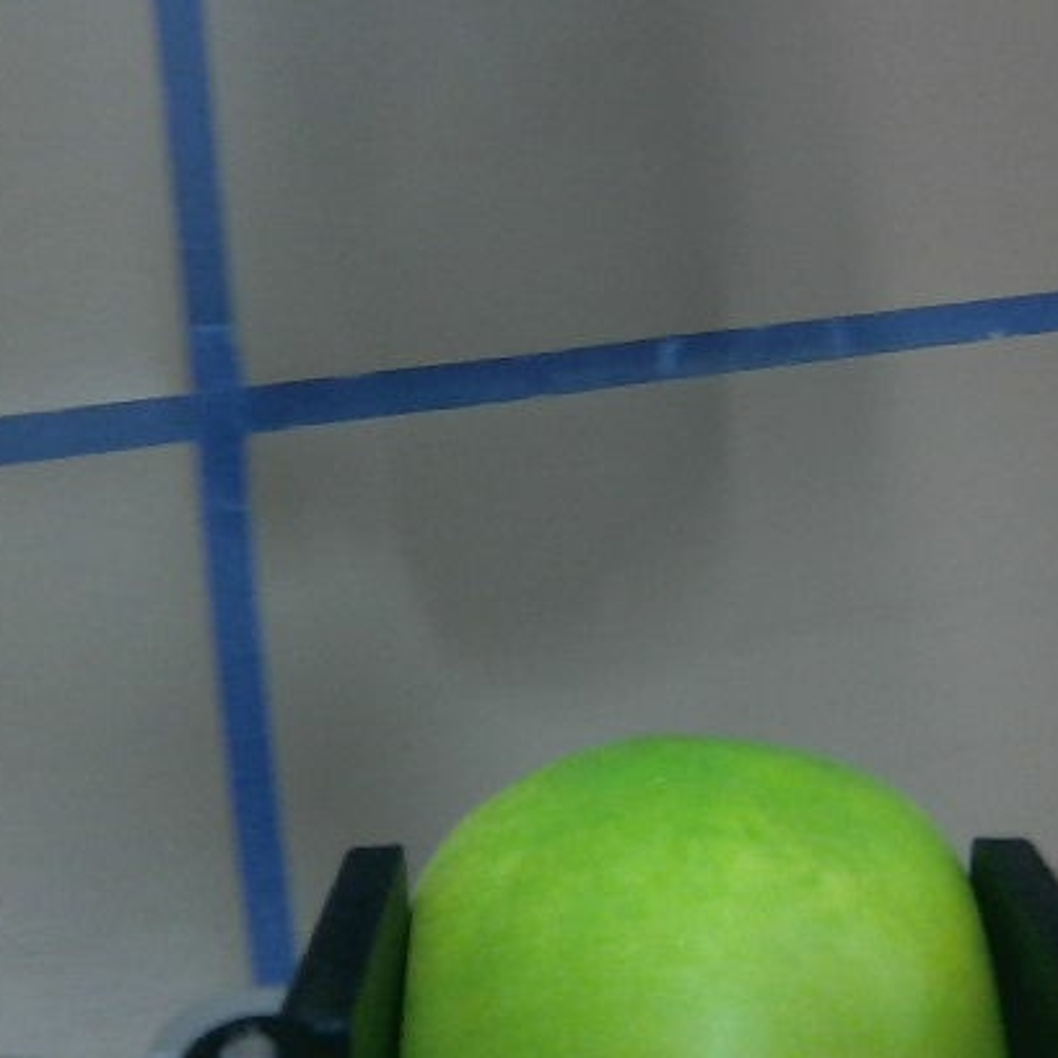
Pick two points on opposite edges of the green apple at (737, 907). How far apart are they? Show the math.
Actual size ≈ 6.8 cm
Endpoints: (416, 907), (976, 907)
Apparent size = 976 - 416 = 560 px
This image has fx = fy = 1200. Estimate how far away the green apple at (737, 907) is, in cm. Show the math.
Depth = focal length * actual size / apparent size = 1200 * 6.8 / 560 = 14.6 cm
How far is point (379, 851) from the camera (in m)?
0.150
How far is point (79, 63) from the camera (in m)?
0.241
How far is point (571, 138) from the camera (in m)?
0.268
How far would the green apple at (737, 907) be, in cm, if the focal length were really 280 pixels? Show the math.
Depth = focal length * actual size / apparent size = 280 * 6.8 / 560 = 3.4 cm
